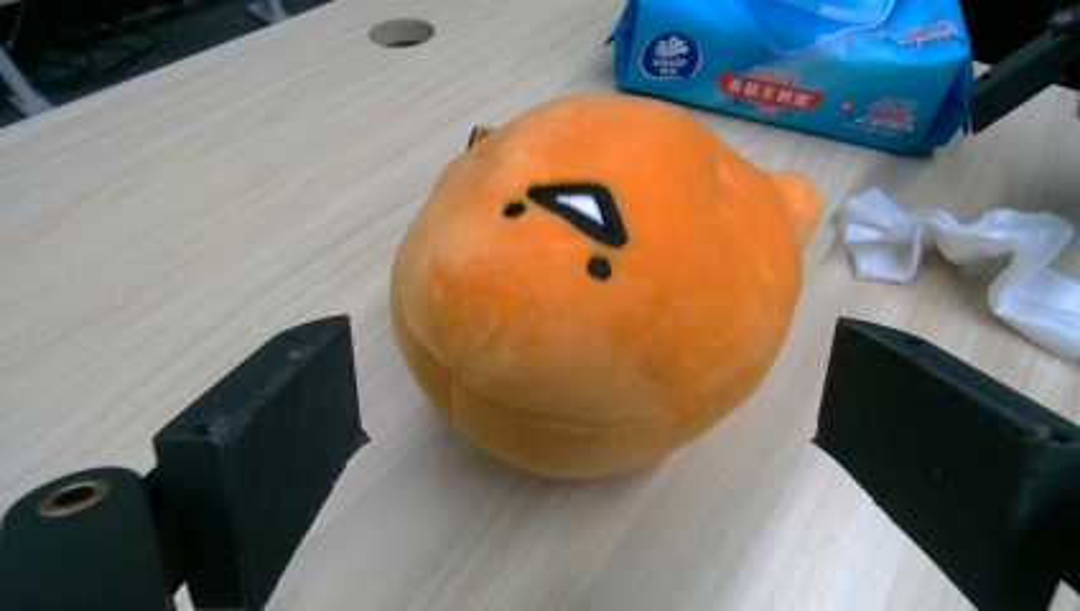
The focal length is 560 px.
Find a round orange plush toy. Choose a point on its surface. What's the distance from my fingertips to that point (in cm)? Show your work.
Where the fingertips would meet: pixel (587, 342), depth ≈ 11.4 cm
Round orange plush toy: pixel (597, 281), depth ≈ 13.1 cm
Forward = object depth − fingertip depth = 13.1 − 11.4 = 1.7 cm
Right of the fingertips ≈ 0.4 cm
Down from the fingertips ≈ -1.3 cm
Distance = √(forward² + right² + down²) = √(1.7² + 0.4² + (-1.3)²) = 2.2 cm
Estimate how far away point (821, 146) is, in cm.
33.4
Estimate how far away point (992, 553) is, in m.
0.07
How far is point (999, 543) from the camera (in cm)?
6.6
